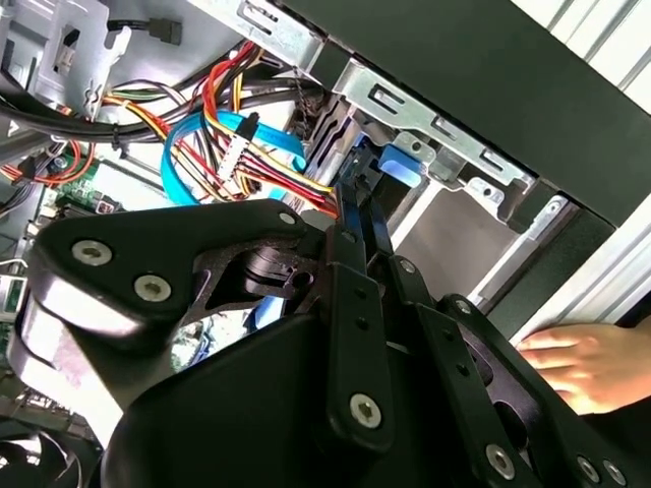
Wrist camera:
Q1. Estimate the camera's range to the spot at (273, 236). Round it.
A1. Estimated at 11cm.

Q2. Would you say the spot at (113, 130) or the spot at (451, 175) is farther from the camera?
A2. The spot at (113, 130) is further away.

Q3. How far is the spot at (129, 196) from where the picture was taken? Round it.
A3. Looks like 30cm.

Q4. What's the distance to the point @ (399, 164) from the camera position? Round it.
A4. I'd say 15cm.

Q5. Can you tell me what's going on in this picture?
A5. A black gripper reaches into what looks like an open computer case full of colourful wires and metal brackets, with a person's hand resting at the right.

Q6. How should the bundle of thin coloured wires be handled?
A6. Move it gently without tugging, so no wire or connector gets pulled loose.

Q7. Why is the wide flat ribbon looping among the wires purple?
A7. It's blue, not purple.

